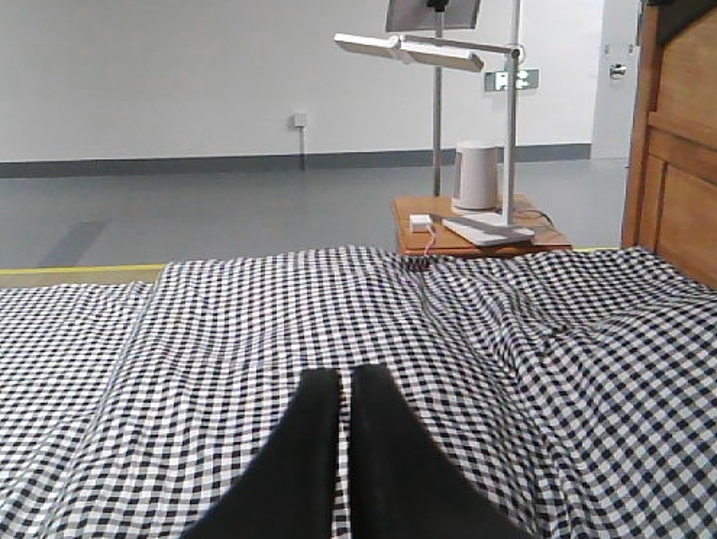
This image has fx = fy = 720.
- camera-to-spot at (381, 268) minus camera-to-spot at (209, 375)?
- 31.8 centimeters
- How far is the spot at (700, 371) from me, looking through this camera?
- 83.2 centimeters
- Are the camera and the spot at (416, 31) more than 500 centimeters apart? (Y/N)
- N
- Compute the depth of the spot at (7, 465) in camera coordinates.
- 93.2 centimeters
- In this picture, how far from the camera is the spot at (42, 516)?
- 84.5 centimeters
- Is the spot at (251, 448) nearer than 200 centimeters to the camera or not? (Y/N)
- Y
